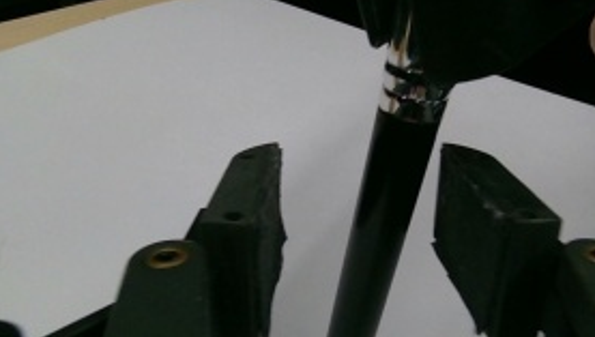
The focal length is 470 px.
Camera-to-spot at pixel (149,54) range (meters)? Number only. 0.389
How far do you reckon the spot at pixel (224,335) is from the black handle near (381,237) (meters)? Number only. 0.036
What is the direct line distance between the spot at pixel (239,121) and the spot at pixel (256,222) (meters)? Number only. 0.254
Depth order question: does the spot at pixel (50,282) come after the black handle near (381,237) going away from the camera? yes
